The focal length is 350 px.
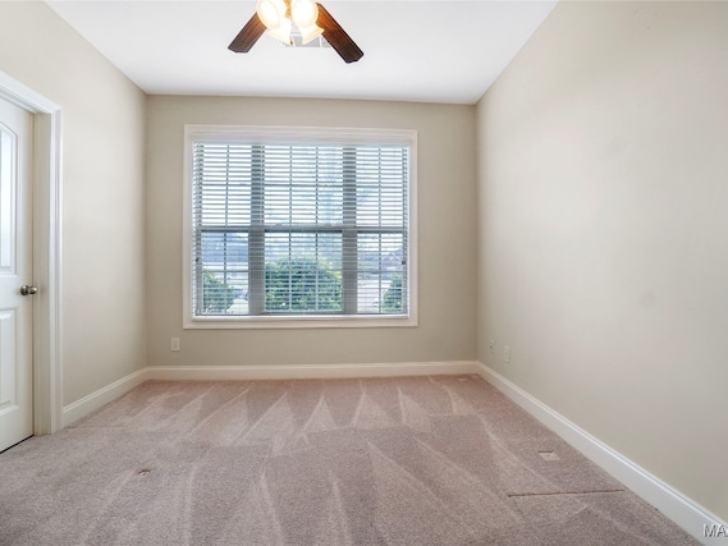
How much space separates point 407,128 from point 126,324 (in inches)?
124

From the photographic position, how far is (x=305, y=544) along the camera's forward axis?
135cm

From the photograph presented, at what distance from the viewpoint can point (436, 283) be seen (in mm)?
3510

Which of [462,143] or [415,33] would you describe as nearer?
[415,33]

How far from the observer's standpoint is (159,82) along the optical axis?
126 inches

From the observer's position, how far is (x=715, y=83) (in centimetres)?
127

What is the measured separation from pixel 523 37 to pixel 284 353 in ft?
10.8

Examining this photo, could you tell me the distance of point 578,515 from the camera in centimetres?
146

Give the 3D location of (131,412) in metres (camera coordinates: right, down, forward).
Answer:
(-1.72, 1.04, 2.67)

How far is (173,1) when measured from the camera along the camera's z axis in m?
2.25

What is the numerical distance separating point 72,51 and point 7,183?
106cm

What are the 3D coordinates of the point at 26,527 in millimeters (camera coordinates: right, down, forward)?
(-1377, 1041, 1482)

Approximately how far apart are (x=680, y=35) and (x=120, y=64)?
370 centimetres

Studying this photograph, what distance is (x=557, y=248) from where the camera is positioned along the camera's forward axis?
221 cm

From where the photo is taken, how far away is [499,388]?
2.99 meters

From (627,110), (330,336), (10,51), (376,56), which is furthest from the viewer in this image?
(330,336)

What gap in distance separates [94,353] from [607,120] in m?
3.72

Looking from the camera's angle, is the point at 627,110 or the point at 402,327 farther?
the point at 402,327

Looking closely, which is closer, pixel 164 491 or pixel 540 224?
pixel 164 491

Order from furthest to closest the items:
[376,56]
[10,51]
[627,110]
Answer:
[376,56] > [10,51] > [627,110]

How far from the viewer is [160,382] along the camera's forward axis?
3.32m

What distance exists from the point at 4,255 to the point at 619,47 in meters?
3.57

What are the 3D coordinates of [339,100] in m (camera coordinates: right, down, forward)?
(-0.23, -1.69, 3.44)
